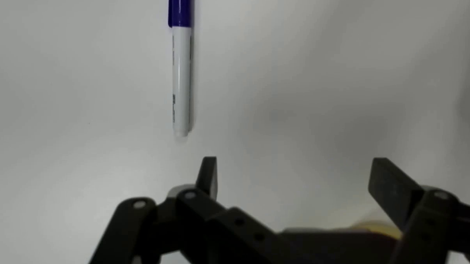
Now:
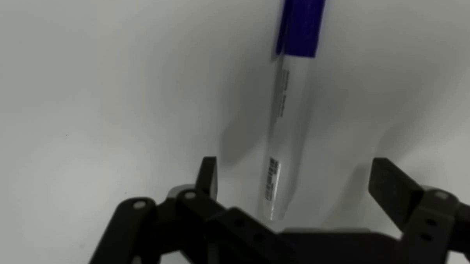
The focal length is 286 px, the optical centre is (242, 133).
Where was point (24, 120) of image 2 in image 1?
[25, 75]
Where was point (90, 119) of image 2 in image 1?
[64, 73]
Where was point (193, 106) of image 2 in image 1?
[125, 63]
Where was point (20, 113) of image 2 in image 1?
[23, 71]
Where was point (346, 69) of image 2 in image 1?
[216, 35]
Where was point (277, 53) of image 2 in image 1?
[170, 26]
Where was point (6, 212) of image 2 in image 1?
[16, 137]
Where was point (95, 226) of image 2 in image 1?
[71, 147]
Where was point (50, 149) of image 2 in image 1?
[41, 94]
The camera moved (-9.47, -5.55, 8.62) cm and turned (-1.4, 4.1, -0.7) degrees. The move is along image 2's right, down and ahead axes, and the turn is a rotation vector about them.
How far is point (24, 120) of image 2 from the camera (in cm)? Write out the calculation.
Match in image 1: (25, 75)
Lens distortion: small
Corrected for the turn = (25, 75) rotated by (1.4, -4.1, 0.7) degrees = (-10, 61)
Disparity in y = 61 - 120 = -59 px
Pixels from centre = 61 - 133 = -72 px
Depth = (focal length * move down - pixels from centre * move ahead) / disparity = (286 * (-5.55) - (-72) * 8.62) / (-59) = (-1587.3 - (-620.64)) / (-59) = -966.66 / (-59) = 16.4 cm
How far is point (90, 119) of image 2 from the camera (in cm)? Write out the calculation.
Match in image 1: (64, 73)
Lens distortion: small
Corrected for the turn = (64, 73) rotated by (1.4, -4.1, 0.7) degrees = (34, 60)
Disparity in y = 60 - 119 = -59 px
Pixels from centre = 60 - 133 = -73 px
Depth = (focal length * move down - pixels from centre * move ahead) / disparity = (286 * (-5.55) - (-73) * 8.62) / (-59) = (-1587.3 - (-629.26)) / (-59) = -958.04 / (-59) = 16.2 cm
